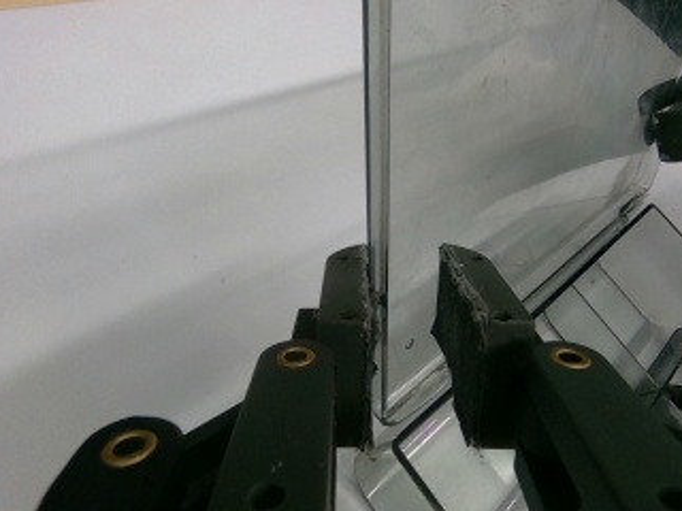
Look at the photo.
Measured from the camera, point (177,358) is 6 inches away.
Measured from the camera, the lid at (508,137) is 4 inches away.
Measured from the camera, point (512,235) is 6 inches away.
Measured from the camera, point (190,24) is 9 inches away.
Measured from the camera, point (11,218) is 6 inches away.
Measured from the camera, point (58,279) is 6 inches away.
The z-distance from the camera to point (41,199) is 7 inches.
